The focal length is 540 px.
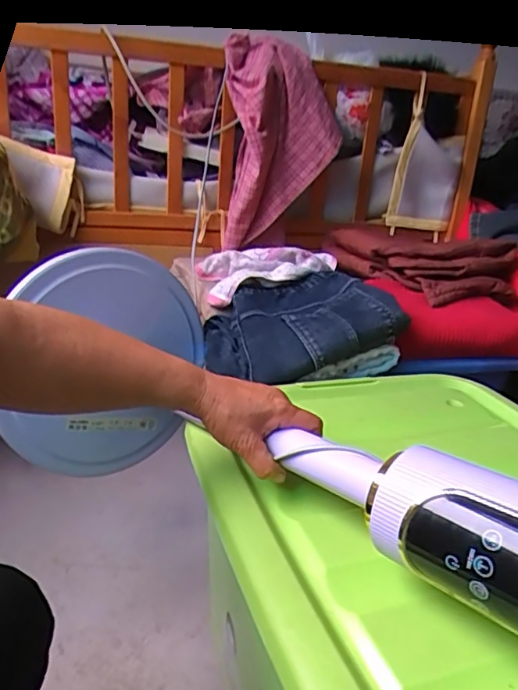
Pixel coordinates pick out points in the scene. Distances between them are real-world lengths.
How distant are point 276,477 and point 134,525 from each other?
59.1 centimetres

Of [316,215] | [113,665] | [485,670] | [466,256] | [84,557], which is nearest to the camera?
[485,670]

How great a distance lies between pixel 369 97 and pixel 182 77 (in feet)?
1.158

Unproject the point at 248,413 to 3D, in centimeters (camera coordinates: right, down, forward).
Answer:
(-0.9, 6.2, 49.2)

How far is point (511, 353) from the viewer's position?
37.01 inches

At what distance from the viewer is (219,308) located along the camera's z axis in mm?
917

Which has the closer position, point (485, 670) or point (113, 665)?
point (485, 670)

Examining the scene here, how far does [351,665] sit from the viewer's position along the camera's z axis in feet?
1.179

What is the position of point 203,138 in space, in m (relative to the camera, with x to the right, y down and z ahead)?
(-0.103, -0.386, 1.017)

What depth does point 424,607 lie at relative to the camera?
1.367 feet

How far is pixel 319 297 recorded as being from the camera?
0.898 m

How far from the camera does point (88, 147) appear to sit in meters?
1.061

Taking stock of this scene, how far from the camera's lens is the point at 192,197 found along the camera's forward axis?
1.091 m

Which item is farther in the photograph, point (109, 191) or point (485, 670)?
point (109, 191)

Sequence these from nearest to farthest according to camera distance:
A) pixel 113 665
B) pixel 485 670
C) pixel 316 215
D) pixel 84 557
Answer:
pixel 485 670 → pixel 113 665 → pixel 84 557 → pixel 316 215

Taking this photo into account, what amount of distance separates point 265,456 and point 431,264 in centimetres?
64.8

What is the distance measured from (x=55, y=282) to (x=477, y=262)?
739 millimetres

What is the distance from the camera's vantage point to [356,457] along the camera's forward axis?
0.457 meters

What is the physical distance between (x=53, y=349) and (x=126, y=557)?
2.069ft

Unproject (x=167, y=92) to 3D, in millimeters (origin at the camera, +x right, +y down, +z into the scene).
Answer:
(-169, -467, 1007)

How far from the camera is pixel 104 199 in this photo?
3.523 ft

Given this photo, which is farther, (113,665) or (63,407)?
(113,665)

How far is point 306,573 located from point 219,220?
825mm
